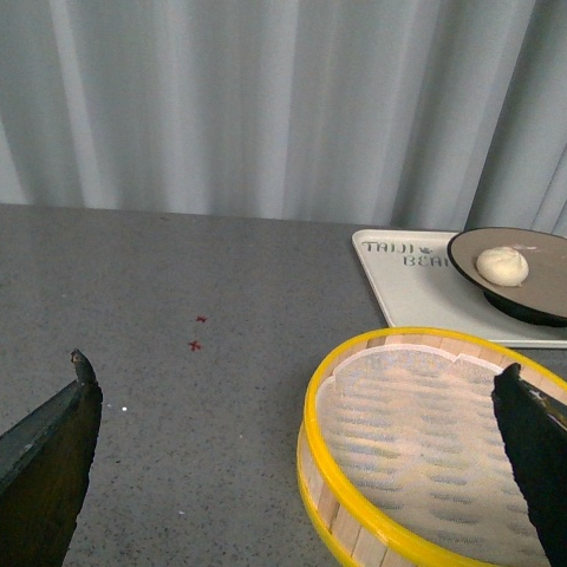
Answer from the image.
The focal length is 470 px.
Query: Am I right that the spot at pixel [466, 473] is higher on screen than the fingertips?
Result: no
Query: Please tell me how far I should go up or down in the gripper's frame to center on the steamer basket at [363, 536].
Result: 0.190 meters down
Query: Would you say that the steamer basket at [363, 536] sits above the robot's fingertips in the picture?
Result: no
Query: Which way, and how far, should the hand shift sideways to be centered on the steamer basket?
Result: 0.056 meters right
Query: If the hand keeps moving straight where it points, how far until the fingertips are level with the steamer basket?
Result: 0.086 meters
